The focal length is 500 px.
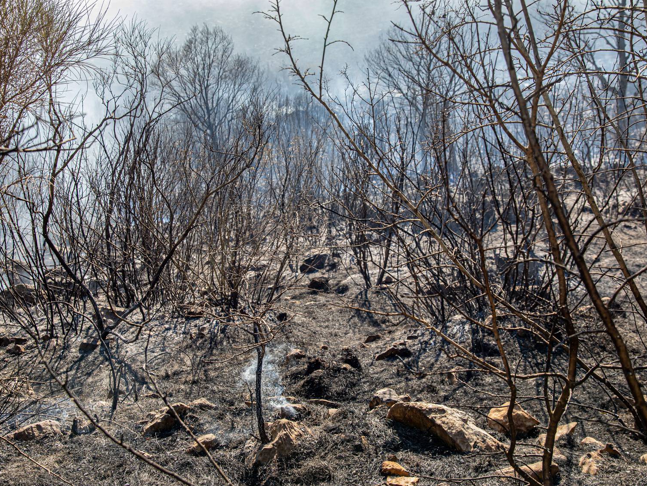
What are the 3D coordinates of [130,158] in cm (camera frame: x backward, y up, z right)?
(-517, 88, -200)

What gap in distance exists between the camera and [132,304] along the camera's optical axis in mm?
5127

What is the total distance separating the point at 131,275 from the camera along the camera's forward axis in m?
5.11

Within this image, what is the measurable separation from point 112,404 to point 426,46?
9.00 ft

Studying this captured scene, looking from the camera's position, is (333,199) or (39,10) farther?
(333,199)

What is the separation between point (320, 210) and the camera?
27.9 ft

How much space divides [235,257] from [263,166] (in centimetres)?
182

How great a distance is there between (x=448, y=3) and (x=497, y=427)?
2.19m

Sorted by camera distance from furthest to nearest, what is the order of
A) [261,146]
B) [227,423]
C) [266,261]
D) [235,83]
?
[235,83]
[266,261]
[261,146]
[227,423]

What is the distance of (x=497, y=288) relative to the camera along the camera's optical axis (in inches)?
140

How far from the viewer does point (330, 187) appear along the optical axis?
7.84 meters

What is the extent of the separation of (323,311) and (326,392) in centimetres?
226

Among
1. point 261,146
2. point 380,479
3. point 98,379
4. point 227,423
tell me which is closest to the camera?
point 380,479

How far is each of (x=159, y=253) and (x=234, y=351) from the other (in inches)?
54.7

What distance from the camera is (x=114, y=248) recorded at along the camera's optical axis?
5194 mm

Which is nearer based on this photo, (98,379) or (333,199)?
(98,379)

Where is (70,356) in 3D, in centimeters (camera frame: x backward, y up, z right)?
(-393, -90, -201)

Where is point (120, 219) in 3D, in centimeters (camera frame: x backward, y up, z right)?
(-506, 23, -207)

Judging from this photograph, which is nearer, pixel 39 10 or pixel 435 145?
pixel 39 10

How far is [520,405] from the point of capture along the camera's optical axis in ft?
9.90

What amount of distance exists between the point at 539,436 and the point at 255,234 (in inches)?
130

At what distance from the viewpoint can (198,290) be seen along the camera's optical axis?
16.3 ft

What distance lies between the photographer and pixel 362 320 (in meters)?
5.13
